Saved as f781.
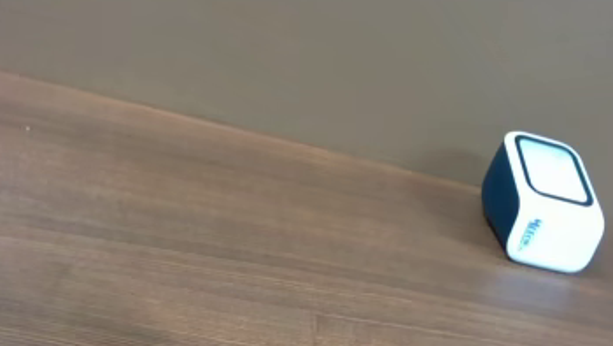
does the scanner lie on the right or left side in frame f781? right
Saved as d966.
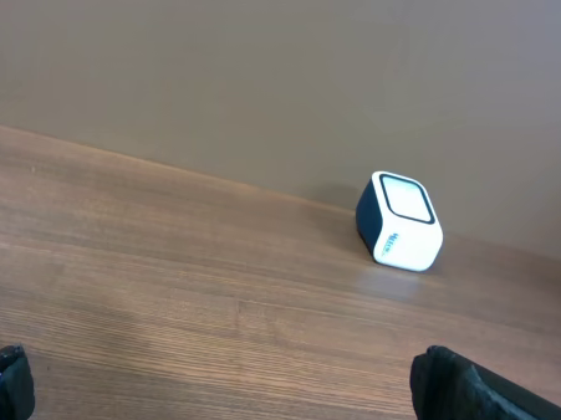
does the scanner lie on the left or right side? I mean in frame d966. right
